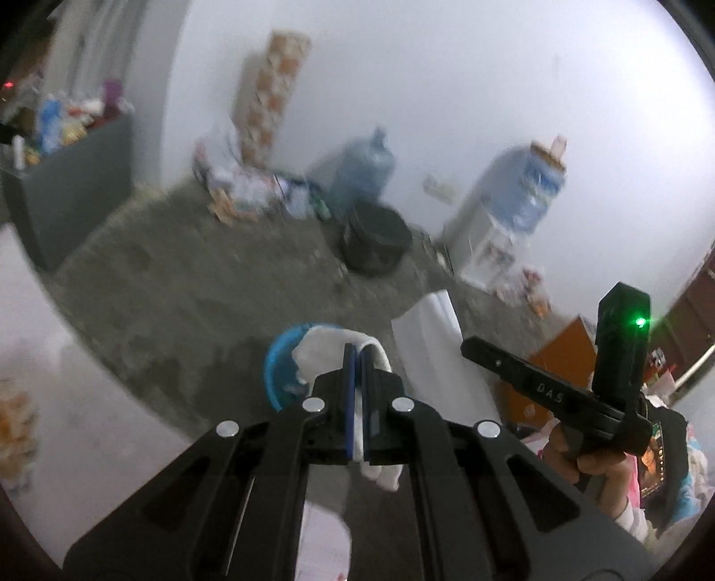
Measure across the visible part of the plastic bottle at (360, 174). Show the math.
Actual size ≈ 23.3 cm
Edge pixels: (339, 166), (386, 184)
Size in the image = √((386 − 339)² + (184 − 166)²) = 50 px
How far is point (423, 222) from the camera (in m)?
1.502
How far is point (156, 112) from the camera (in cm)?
72.2
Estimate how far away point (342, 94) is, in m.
1.102
